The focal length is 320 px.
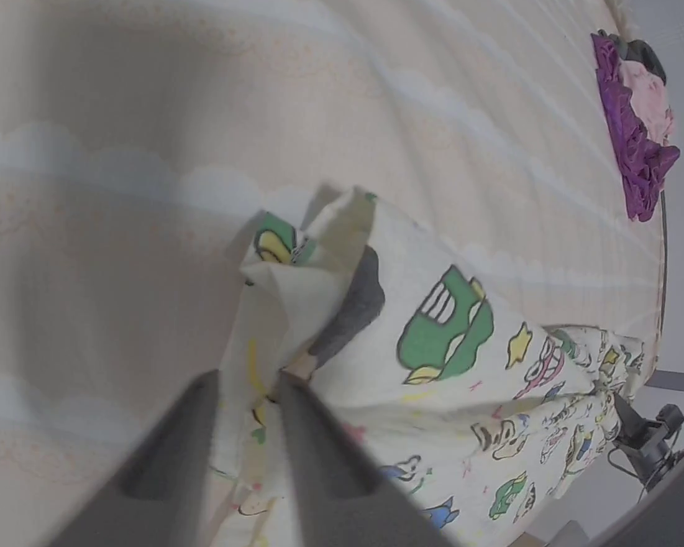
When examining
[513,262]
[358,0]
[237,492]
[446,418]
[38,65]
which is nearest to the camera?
[38,65]

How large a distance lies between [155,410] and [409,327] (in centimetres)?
8.6

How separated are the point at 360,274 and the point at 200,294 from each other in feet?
0.161

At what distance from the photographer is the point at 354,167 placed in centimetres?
12.4

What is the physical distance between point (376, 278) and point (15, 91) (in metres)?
0.125

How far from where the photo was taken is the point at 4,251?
5.9 cm

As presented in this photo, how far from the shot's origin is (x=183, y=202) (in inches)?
3.51

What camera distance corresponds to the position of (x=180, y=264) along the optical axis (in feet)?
0.298

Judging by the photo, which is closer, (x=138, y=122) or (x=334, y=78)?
(x=138, y=122)

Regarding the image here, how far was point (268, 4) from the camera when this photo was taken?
96mm

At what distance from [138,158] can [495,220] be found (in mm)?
191

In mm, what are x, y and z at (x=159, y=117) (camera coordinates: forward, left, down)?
(81, 55, -48)

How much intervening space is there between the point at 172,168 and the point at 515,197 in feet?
0.687

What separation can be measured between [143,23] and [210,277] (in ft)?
0.298

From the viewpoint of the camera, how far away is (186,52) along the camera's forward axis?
0.272 ft

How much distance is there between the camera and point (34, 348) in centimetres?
6.6

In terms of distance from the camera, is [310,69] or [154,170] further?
[310,69]

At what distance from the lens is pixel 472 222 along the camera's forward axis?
6.96 inches

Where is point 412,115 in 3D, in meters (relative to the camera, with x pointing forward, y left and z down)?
(0.145, -0.036, -0.073)

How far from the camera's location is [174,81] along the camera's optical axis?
8.2 centimetres

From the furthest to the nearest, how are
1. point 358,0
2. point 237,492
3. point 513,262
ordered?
point 513,262, point 358,0, point 237,492

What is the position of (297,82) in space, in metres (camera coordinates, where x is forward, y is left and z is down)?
(0.106, 0.013, -0.070)
